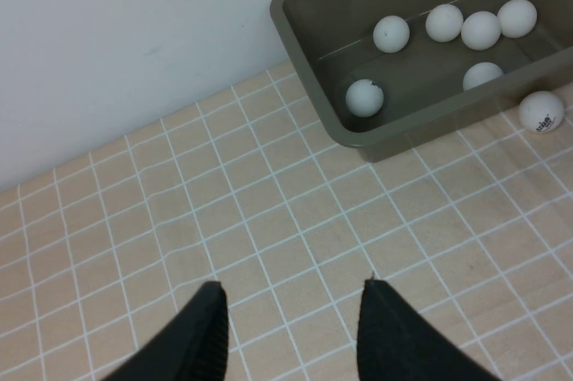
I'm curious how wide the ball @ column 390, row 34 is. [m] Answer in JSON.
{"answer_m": 0.04}
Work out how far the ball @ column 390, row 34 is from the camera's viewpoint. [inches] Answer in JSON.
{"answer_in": 22}
